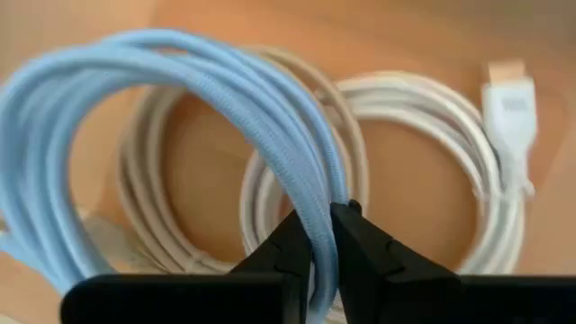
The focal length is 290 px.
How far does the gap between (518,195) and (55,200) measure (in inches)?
7.73

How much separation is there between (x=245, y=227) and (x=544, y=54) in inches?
6.62

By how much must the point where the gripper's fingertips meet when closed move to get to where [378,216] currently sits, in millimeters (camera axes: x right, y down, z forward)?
(37, 9, 46)

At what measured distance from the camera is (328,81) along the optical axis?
13.7 centimetres

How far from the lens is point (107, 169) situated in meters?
0.181

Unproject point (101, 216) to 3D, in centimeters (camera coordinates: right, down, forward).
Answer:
(-11.7, 3.2, 18.0)

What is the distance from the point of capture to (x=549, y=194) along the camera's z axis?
142 millimetres

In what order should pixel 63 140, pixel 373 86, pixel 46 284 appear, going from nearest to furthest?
1. pixel 63 140
2. pixel 373 86
3. pixel 46 284

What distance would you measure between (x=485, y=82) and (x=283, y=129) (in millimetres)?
114

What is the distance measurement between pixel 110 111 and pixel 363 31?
6.07 inches

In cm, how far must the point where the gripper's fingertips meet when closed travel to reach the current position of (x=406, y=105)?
7.1

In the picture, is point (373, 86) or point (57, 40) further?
point (57, 40)

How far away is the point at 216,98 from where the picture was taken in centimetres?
8.5

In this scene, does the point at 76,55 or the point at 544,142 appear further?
the point at 544,142

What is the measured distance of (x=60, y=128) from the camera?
0.110 m

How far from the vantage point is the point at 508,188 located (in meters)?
0.132

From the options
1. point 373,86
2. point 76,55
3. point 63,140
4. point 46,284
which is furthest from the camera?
point 46,284

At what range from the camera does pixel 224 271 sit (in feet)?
0.524

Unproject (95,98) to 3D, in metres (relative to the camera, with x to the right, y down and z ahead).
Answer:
(-0.071, -0.024, 0.106)

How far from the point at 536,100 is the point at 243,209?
0.155m

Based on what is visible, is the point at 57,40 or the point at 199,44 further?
the point at 57,40

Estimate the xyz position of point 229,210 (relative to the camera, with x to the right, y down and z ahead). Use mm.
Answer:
(-34, 26, 166)

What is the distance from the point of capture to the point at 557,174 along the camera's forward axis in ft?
0.463

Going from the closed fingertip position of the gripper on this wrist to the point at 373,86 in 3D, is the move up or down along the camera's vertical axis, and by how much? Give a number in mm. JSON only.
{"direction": "up", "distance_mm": 55}

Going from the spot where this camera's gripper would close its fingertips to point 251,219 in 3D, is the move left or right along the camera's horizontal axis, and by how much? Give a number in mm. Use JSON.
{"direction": "left", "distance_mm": 30}

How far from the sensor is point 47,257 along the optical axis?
10.9cm

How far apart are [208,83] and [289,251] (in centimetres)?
5.3
